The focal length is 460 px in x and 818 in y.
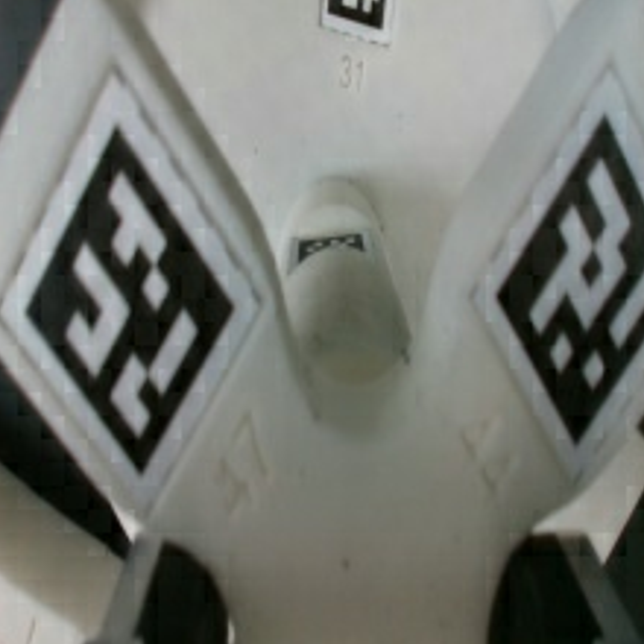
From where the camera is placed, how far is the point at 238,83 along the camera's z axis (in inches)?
6.40

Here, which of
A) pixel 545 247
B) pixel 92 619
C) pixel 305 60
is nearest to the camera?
pixel 545 247

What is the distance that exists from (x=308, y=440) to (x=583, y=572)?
0.04 meters

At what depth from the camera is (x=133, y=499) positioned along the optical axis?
0.07 meters

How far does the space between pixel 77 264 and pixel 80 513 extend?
0.569 feet

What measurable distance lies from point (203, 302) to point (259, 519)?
0.02 m

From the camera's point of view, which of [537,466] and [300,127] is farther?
[300,127]

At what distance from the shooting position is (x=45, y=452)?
0.656 ft

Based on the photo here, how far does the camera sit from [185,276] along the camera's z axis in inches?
2.42

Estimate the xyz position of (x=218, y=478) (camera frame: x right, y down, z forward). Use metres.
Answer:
(-0.015, 0.013, 0.068)

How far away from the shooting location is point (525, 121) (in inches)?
2.46

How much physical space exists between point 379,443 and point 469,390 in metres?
0.01

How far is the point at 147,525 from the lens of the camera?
0.227ft

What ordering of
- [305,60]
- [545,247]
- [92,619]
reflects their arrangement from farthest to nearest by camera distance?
[92,619]
[305,60]
[545,247]

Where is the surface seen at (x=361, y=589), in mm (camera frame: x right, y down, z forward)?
(6, 24, 74)

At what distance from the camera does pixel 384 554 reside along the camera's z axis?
7.3 cm

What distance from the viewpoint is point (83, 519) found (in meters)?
0.21

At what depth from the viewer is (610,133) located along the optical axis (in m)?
0.06

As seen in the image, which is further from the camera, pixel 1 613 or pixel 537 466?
pixel 1 613

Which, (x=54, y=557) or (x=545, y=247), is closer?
(x=545, y=247)

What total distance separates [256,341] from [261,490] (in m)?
0.01

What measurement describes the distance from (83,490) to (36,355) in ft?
0.53

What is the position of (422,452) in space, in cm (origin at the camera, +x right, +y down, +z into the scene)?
(1.5, 1.1, 6.9)
